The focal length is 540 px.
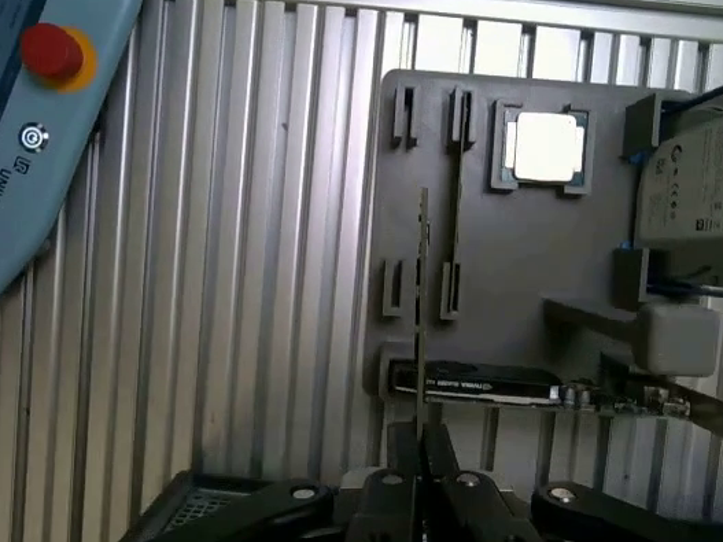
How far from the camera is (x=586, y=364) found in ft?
1.173

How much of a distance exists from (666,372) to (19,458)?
1.313 feet

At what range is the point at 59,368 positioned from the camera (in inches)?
14.44

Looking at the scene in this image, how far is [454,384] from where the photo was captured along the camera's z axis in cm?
28.6

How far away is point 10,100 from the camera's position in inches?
12.59

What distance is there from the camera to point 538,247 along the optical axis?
35.4 cm

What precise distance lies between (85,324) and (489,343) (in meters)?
0.273

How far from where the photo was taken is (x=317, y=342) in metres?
0.365

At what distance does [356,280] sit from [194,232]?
113 millimetres

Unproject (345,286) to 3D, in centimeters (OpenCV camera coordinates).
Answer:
(-1.1, 1.0, 36.4)

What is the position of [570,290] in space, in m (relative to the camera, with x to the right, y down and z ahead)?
(0.139, 0.013, 0.356)

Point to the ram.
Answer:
(424, 290)

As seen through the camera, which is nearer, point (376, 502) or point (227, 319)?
point (376, 502)

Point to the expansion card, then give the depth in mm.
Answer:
[511, 386], 286 mm

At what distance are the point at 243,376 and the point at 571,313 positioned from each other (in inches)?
8.44

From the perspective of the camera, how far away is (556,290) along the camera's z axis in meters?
0.356

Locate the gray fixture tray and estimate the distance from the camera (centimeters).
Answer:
(524, 262), 35.5 centimeters

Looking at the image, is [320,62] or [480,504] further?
[320,62]

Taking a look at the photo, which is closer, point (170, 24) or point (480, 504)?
point (480, 504)

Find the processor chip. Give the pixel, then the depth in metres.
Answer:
(546,146), 0.340 metres

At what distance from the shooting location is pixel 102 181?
0.364 metres
